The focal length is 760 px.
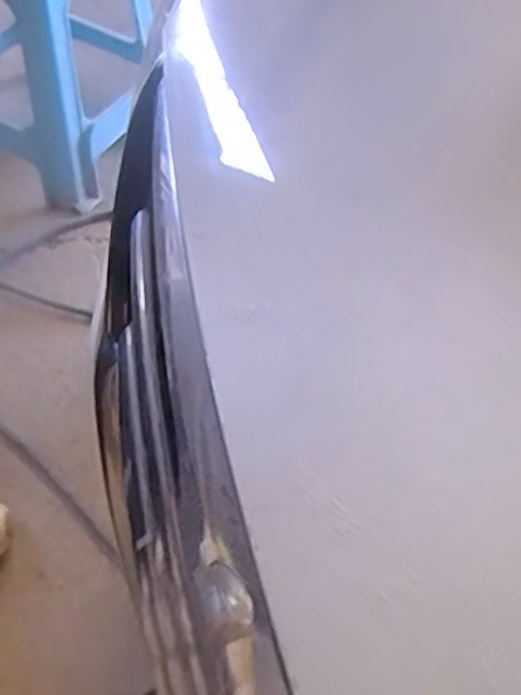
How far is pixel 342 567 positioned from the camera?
0.25 metres

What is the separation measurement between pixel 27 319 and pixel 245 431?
119.9cm

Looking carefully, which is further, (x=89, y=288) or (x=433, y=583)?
(x=89, y=288)

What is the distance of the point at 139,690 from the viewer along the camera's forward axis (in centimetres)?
103.2

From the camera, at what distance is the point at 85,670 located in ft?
3.46

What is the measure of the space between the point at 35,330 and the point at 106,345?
0.94m

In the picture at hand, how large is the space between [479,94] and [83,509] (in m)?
0.94

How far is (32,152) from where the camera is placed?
1502mm

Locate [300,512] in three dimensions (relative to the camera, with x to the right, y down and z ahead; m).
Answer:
(0.014, 0.058, 0.268)

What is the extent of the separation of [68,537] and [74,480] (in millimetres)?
92

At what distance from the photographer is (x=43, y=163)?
1.51 meters

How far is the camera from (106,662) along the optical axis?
1054 millimetres

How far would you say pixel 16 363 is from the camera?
4.404 ft

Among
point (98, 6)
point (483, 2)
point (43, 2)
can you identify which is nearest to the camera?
point (483, 2)

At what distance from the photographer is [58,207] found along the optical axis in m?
1.54

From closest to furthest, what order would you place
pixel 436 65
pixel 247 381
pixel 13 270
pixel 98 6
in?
pixel 247 381 → pixel 436 65 → pixel 13 270 → pixel 98 6

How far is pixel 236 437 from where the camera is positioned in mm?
296

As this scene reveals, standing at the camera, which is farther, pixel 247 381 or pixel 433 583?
pixel 247 381

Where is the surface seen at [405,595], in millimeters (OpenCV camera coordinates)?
(45, 78, 239)

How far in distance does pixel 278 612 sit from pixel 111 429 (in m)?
0.28

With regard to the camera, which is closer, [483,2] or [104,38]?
[483,2]

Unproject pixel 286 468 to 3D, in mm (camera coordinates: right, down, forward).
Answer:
(9, 44, 277)

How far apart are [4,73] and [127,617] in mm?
1365
